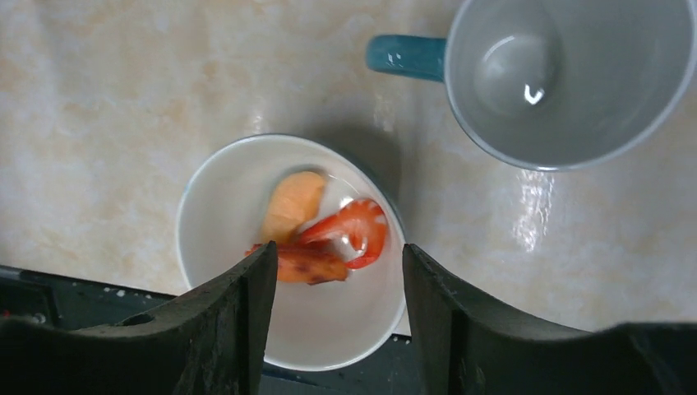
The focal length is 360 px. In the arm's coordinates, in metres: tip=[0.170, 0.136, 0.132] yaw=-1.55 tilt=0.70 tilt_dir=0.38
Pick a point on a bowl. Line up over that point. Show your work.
Bowl: at (334, 318)
Going straight down, the gripper lands at: (389, 192)
Offset right in the picture ≈ -0.031 m
Offset up in the picture ≈ -0.088 m
Picture right, in the arm's axes = (cos(yaw), sin(yaw)) = (cos(-1.55), sin(-1.55)) = (0.021, -1.000)
Picture up, in the arm's axes = (-sin(yaw), cos(yaw)) = (1.000, 0.021)
Move = offset right × picture right + offset up × picture up = -0.031 × (0.021, -1.000) + (-0.088) × (1.000, 0.021) = (-0.089, 0.029) m
New position = tip + move = (0.170, 0.136) + (-0.089, 0.029) = (0.081, 0.165) m
Length of the move = √((-0.089)² + 0.029²) = 0.094 m
Lined up to begin with (within 0.02 m)? 0.094 ≥ 0.02, so no
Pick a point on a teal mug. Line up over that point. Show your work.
Teal mug: at (565, 72)
Going straight down, the gripper lands at: (389, 192)
Offset right in the picture ≈ 0.103 m
Offset up in the picture ≈ 0.080 m
Picture right, in the arm's axes = (cos(yaw), sin(yaw)) = (cos(-1.55), sin(-1.55)) = (0.021, -1.000)
Picture up, in the arm's axes = (-sin(yaw), cos(yaw)) = (1.000, 0.021)
Move = offset right × picture right + offset up × picture up = 0.103 × (0.021, -1.000) + 0.080 × (1.000, 0.021) = (0.082, -0.101) m
New position = tip + move = (0.170, 0.136) + (0.082, -0.101) = (0.252, 0.035) m
Length of the move = √(0.082² + (-0.101)²) = 0.130 m
Lined up to begin with (within 0.02 m)? 0.130 ≥ 0.02, so no
